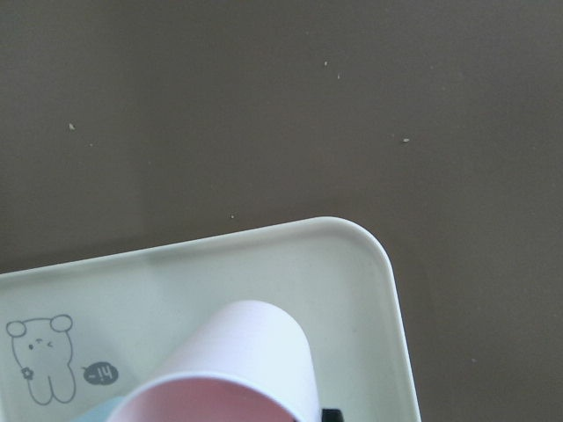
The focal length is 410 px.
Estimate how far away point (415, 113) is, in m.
0.22
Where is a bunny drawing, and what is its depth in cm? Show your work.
Position in the image: (40, 360)
Endpoints: (38, 318), (50, 402)
Size in the image = √((50 − 38)² + (402 − 318)²) = 85 px
Physical size ≈ 6.2 cm
Distance = focal length × physical size / size in the image = 410 × 6.2 / 85 = 29.9 cm
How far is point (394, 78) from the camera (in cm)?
21.7
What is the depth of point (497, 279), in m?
0.21
